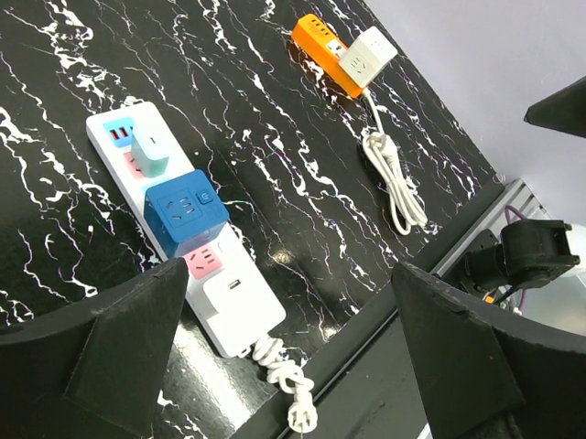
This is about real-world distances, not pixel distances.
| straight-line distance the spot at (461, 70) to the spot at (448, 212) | 329mm |
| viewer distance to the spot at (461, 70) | 738mm |
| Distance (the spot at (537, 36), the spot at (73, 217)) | 784mm |
